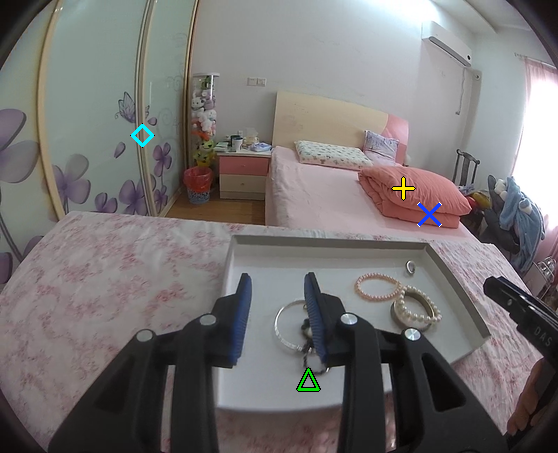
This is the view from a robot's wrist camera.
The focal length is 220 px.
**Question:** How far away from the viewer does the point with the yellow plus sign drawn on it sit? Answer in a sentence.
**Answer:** The camera's distance to the point with the yellow plus sign drawn on it comes out to 100.9 cm.

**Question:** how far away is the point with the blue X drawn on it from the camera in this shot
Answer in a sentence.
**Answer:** The scene depth at the point with the blue X drawn on it is 104.7 cm.

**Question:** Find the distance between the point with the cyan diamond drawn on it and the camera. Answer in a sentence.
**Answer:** The scene depth at the point with the cyan diamond drawn on it is 109.7 cm.

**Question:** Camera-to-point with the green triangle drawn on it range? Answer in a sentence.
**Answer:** From the lens, the point with the green triangle drawn on it is about 15.8 cm away.

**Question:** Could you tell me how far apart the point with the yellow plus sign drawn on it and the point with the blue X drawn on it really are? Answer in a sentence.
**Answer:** From the point with the yellow plus sign drawn on it to the point with the blue X drawn on it it is 26.3 cm.

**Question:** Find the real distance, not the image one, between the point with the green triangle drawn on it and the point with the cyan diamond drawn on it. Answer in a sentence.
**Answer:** Measured point to point, the point with the green triangle drawn on it and the point with the cyan diamond drawn on it are 150.0 cm apart.

